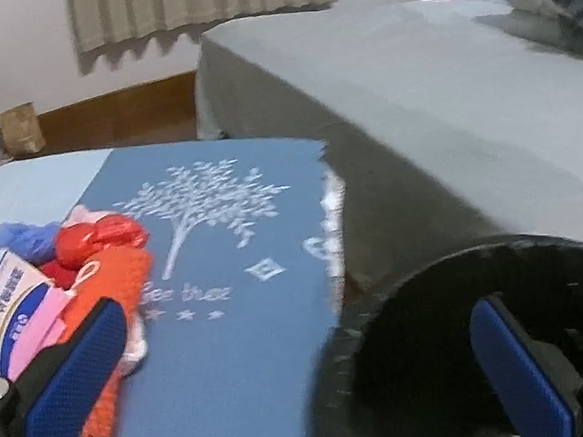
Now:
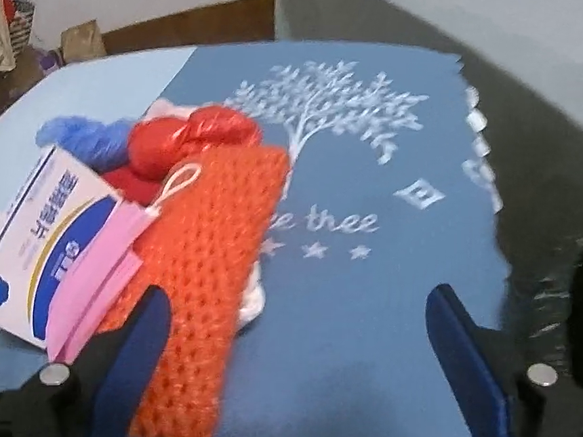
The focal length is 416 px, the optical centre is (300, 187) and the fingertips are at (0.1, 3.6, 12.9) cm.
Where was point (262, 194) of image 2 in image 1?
[132, 281]
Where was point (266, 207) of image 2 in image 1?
[135, 289]
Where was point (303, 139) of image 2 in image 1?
[185, 231]
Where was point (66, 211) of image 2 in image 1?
[17, 294]
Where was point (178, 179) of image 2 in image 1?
[85, 271]
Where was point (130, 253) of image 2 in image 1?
[58, 320]
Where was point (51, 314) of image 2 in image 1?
[11, 362]
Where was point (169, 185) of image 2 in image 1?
[80, 275]
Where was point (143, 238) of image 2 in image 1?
[65, 310]
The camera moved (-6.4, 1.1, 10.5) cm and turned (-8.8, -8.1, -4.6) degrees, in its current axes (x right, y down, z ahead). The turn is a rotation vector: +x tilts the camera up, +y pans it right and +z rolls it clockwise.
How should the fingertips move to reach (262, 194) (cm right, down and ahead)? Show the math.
Same point in image 1: (132, 281)
Lens distortion: too large to triangulate
Estimated depth ≈ 18.1 cm
Right of the camera = (x − centre x) × depth ÷ focal length = (262 − 300) × 18.1 ÷ 416 = -1.7 cm
Down from the camera = (y − centre y) × depth ÷ focal length = (194 − 187) × 18.1 ÷ 416 = 0.3 cm
From the fingertips = (right, down, depth) − fingertips = (-1.7, 0.3, 18.1) − (0.1, 3.6, 12.9) = (-1.8, -3.3, 5.2) cm
Is that point where the fingertips would close? no
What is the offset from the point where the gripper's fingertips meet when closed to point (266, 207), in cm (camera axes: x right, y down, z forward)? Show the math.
Same point in image 1: (135, 289)
Lens distortion: too large to triangulate
Estimated depth ≈ 17.9 cm
Right of the camera = (x − centre x) × depth ÷ focal length = (266 − 300) × 17.9 ÷ 416 = -1.5 cm
Down from the camera = (y − centre y) × depth ÷ focal length = (207 − 187) × 17.9 ÷ 416 = 0.9 cm
From the fingertips = (right, down, depth) − fingertips = (-1.5, 0.9, 17.9) − (0.1, 3.6, 12.9) = (-1.6, -2.7, 5.0) cm
Is that point where the fingertips would close? no
